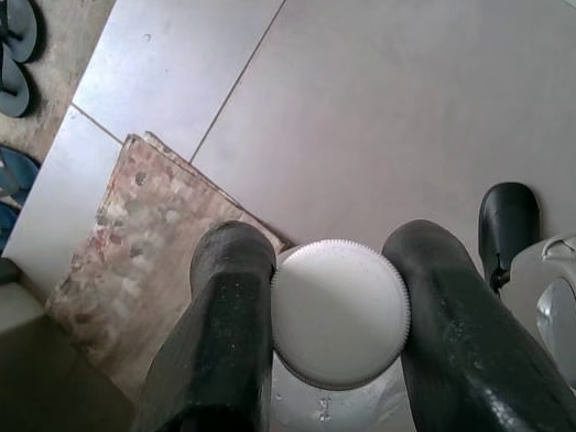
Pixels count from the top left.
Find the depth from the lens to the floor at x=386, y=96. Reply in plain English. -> About 0.605 meters.
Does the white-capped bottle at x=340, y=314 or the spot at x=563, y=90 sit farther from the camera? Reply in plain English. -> The spot at x=563, y=90, by depth.
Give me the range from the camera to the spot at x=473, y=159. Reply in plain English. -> Its depth is about 0.584 meters.
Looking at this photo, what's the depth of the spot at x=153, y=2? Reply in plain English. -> It's roughly 0.690 meters from the lens.
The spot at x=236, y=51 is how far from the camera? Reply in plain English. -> It's roughly 0.662 meters from the lens.
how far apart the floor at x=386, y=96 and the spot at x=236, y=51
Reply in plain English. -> That's roughly 0.230 meters.
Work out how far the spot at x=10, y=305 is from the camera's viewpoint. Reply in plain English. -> Roughly 0.806 meters.
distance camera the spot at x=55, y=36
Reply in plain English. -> Looks like 0.816 meters.
